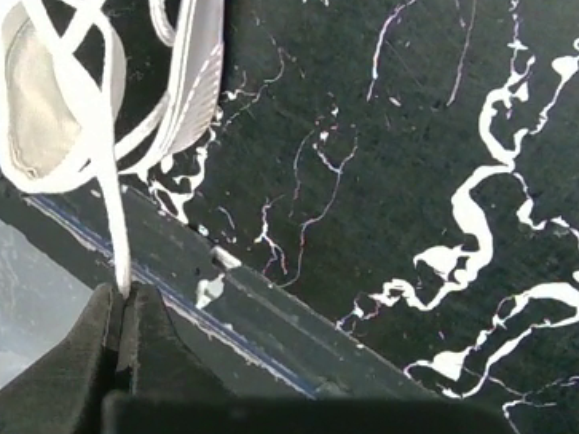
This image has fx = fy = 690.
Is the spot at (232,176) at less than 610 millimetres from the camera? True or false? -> true
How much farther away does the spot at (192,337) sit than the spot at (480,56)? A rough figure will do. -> about 200 millimetres
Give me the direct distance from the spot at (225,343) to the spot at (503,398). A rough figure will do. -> about 163 millimetres
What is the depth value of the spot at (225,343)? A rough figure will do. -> about 423 millimetres
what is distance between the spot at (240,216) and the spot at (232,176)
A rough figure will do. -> about 24 millimetres
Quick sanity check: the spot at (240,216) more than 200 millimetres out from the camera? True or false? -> true
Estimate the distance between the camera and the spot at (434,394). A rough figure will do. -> about 353 millimetres
